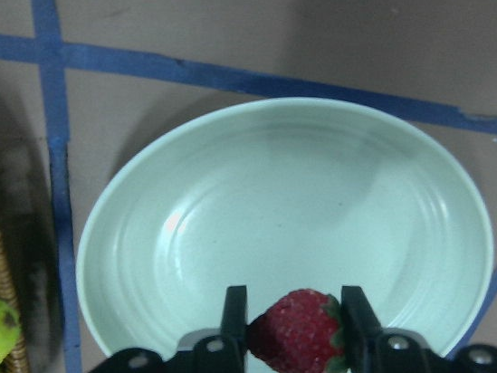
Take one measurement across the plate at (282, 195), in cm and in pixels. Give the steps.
True size: about 17.6 cm
Opposite edges: (83, 230), (489, 224)
Size in pixels = sqrt((489 - 83)^2 + (230 - 224)^2) = 406 px
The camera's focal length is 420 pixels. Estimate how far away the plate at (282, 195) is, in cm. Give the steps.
Depth = focal length * true size / size in pixels = 420 * 17.6 / 406 = 18.2 cm
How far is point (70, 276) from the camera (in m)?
0.221
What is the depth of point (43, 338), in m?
0.242
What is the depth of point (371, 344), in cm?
11.5
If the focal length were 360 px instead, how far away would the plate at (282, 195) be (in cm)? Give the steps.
Depth = focal length * true size / size in pixels = 360 * 17.6 / 406 = 15.6 cm
